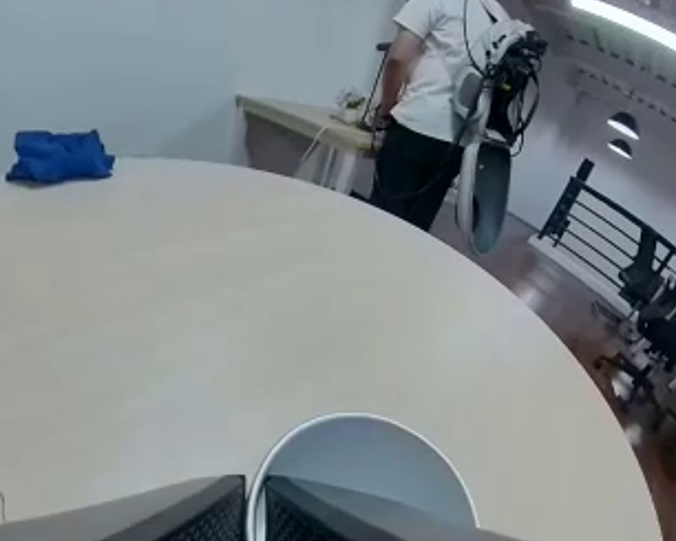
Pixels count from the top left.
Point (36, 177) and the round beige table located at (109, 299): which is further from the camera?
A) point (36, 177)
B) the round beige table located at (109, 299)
A) point (36, 177)

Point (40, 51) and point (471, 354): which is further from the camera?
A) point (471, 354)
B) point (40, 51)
B) point (40, 51)

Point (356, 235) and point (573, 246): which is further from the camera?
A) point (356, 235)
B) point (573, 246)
B) point (573, 246)

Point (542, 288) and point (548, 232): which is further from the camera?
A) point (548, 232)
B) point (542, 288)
A) point (548, 232)

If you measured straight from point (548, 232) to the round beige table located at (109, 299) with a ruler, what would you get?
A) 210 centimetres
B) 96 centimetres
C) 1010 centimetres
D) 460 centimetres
D) 460 centimetres

